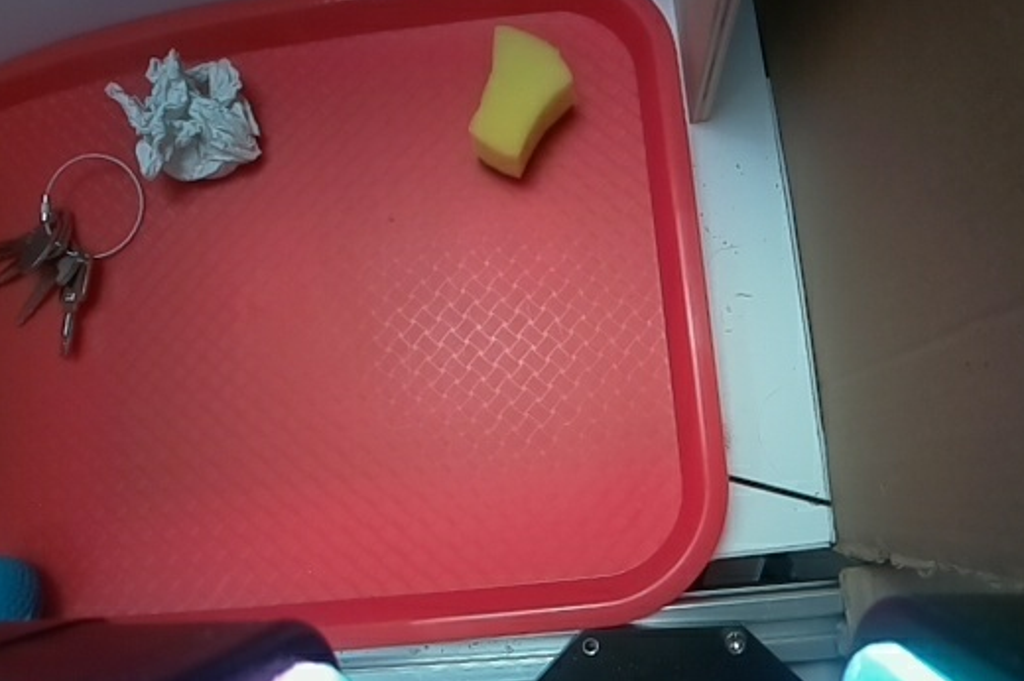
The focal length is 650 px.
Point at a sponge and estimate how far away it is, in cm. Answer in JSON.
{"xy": [520, 101], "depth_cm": 27.5}
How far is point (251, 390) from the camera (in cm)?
29.5
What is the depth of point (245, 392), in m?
0.295
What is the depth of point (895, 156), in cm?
20.5
